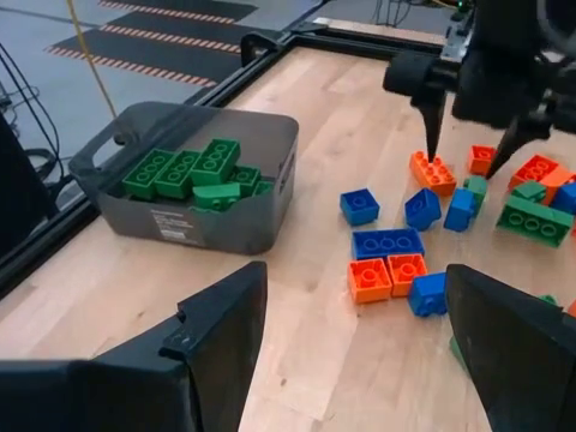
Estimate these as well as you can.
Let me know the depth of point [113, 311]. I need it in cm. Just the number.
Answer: 34.9
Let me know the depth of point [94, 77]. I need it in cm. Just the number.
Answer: 252.2
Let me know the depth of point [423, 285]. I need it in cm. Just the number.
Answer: 31.7
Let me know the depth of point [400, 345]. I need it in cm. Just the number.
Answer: 31.2
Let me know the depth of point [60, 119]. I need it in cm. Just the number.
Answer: 217.7
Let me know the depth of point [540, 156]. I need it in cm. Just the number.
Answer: 44.8
